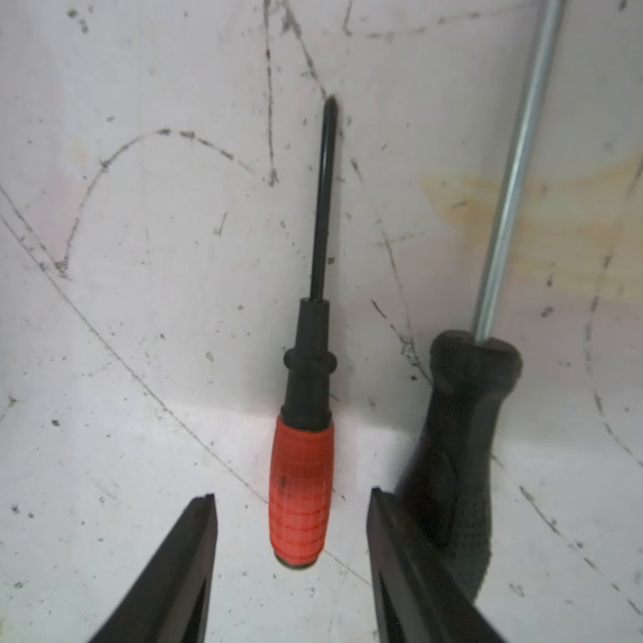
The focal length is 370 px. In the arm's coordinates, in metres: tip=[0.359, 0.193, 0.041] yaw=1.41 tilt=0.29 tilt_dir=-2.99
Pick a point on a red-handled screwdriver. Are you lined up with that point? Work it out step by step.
Red-handled screwdriver: pixel (302, 484)
Spot straight below the gripper: (293, 493)
Error right in the picture: about 0.002 m
Error up in the picture: about 0.003 m
Picture right, in the arm's axes = (cos(yaw), sin(yaw)) = (cos(1.41), sin(1.41)) = (0.160, 0.987)
Picture up, in the arm's axes = (-sin(yaw), cos(yaw)) = (-0.987, 0.160)
Move = error right * picture right + error up * picture up = 0.002 * (0.160, 0.987) + 0.003 * (-0.987, 0.160) = (-0.003, 0.002) m
Goal = tip + move = (0.359, 0.193) + (-0.003, 0.002) = (0.356, 0.195) m
Distance to move = sqrt((-0.003)^2 + 0.002^2) = 0.004 m
Lined up (within 0.02 m)? 0.004 < 0.02, so yes
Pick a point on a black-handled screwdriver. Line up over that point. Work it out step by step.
Black-handled screwdriver: pixel (460, 439)
Spot straight below the gripper: (293, 493)
Error right in the picture: about 0.042 m
Error up in the picture: about 0.019 m
Picture right, in the arm's axes = (cos(yaw), sin(yaw)) = (cos(1.41), sin(1.41)) = (0.160, 0.987)
Picture up, in the arm's axes = (-sin(yaw), cos(yaw)) = (-0.987, 0.160)
Move = error right * picture right + error up * picture up = 0.042 * (0.160, 0.987) + 0.019 * (-0.987, 0.160) = (-0.012, 0.044) m
Goal = tip + move = (0.359, 0.193) + (-0.012, 0.044) = (0.347, 0.237) m
Distance to move = sqrt((-0.012)^2 + 0.044^2) = 0.046 m
Lined up before the move (within 0.02 m)? 0.046 >= 0.02, so no
